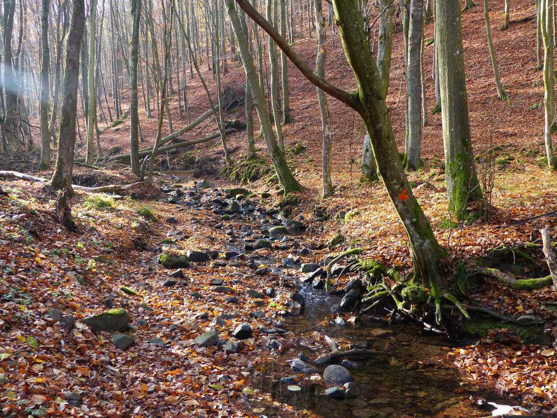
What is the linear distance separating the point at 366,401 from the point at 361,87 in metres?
3.98

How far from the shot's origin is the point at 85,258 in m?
7.17

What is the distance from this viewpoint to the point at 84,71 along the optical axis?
23578 millimetres

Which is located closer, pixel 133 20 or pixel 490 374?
pixel 490 374

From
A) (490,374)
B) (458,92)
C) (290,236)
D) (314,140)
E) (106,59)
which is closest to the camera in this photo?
(490,374)

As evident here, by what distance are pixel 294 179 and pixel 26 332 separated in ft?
36.4

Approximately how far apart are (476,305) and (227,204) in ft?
35.9

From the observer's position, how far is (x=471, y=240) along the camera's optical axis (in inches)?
251

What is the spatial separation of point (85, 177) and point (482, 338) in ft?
46.4

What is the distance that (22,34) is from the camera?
19734 mm

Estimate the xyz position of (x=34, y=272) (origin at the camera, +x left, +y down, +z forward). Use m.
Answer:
(3.61, 0.94, 5.50)

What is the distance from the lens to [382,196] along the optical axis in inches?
441

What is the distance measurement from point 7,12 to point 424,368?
2341cm

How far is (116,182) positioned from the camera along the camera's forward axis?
14.6 metres

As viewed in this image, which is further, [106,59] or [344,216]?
[106,59]

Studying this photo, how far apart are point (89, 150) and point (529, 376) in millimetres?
17873

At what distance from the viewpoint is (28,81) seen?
45312 mm

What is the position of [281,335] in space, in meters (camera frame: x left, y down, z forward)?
(-0.04, 2.04, 5.99)

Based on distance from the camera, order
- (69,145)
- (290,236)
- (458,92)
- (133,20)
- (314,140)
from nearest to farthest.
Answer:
(458,92)
(69,145)
(290,236)
(133,20)
(314,140)

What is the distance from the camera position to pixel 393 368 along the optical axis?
200 inches

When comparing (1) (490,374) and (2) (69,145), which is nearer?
(1) (490,374)

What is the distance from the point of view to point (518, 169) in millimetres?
10672

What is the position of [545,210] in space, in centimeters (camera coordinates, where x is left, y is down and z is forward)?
(-467, 2, 651)
